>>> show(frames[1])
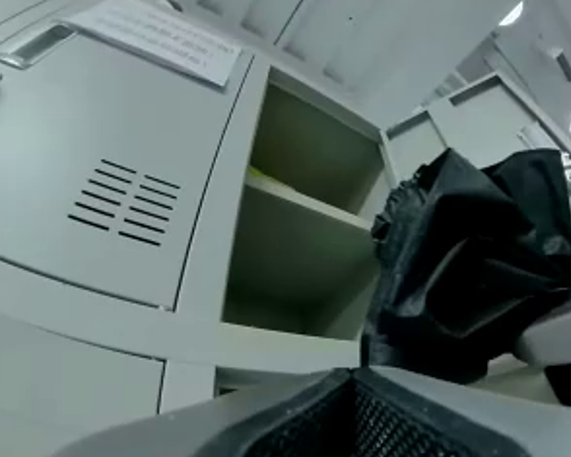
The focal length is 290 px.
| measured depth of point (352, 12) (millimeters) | 1211 |
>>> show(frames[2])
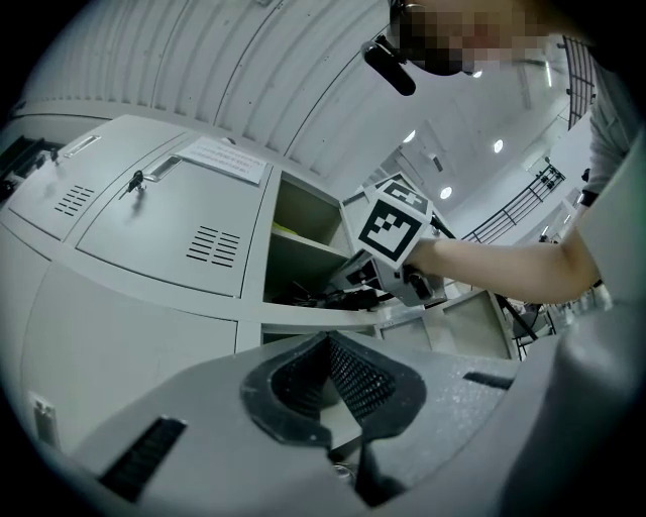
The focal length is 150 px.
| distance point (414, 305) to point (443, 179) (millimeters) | 5697 |
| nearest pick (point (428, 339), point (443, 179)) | point (428, 339) |
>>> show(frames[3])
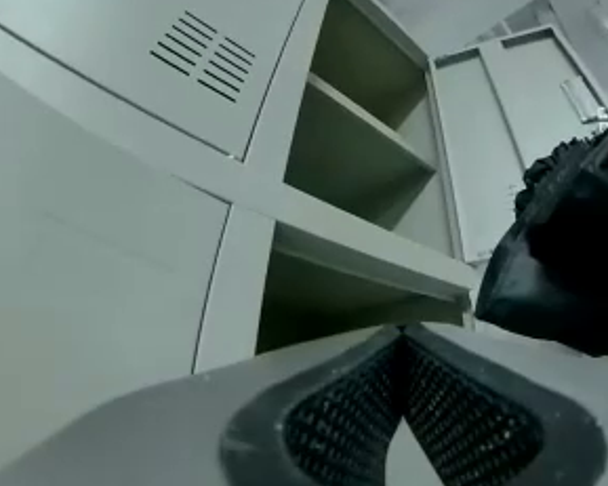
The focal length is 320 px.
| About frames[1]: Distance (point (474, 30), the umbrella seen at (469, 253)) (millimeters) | 1445 |
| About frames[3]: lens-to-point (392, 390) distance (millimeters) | 106 |
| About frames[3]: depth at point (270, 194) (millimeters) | 210 |
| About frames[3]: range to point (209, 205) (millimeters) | 183 |
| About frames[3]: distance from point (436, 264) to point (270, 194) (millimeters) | 183 |
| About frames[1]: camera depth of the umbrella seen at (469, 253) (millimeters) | 120 |
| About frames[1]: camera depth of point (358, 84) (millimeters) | 1515 |
